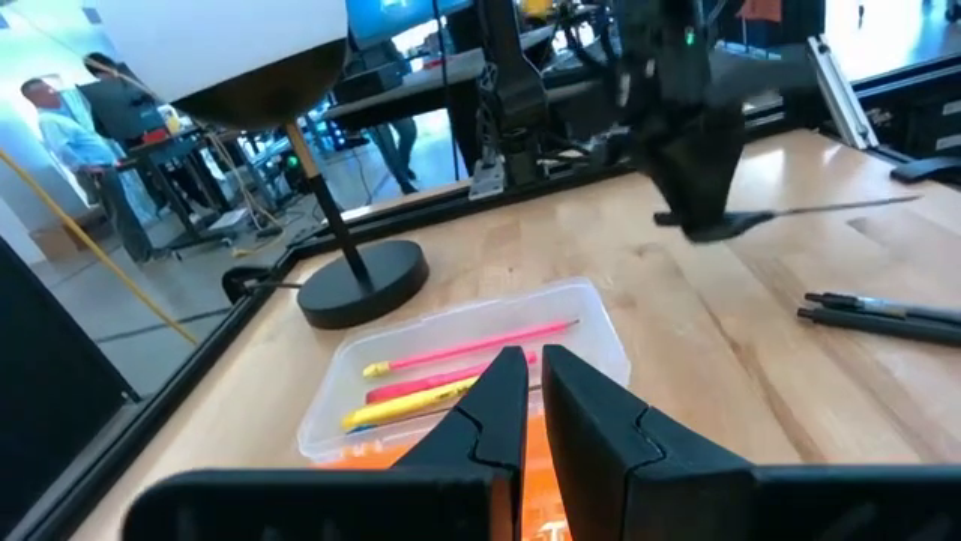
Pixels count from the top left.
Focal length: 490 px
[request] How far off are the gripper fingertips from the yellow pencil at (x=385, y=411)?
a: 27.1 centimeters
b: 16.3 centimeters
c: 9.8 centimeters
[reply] a
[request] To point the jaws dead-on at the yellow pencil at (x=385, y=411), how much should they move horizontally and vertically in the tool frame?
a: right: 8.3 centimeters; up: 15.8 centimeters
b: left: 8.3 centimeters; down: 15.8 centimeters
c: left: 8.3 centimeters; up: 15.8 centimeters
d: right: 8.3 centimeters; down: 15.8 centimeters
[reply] b
